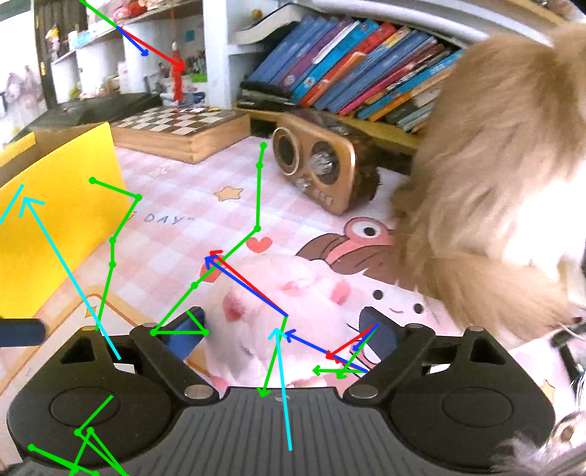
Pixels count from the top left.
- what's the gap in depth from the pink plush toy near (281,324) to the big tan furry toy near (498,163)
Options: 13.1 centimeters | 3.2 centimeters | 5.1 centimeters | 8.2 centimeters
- 8.2 centimeters
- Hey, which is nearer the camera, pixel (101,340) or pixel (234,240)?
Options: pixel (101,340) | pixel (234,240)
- pixel (101,340)
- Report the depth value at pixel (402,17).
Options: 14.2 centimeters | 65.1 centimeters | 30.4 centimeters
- 30.4 centimeters
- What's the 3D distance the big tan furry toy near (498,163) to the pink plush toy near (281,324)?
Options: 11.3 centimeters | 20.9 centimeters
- 20.9 centimeters
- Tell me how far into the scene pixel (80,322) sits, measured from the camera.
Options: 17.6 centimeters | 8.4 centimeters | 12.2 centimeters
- 17.6 centimeters
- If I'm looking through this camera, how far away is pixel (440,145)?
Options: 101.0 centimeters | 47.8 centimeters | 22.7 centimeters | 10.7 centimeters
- 22.7 centimeters
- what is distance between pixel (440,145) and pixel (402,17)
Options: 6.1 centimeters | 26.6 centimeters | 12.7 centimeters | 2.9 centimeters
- 26.6 centimeters
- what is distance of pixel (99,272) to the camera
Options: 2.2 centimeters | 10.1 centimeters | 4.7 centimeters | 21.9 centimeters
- 21.9 centimeters
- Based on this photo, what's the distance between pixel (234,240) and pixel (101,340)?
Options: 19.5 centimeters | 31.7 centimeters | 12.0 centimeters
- 19.5 centimeters
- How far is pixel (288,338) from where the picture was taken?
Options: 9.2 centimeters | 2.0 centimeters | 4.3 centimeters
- 9.2 centimeters
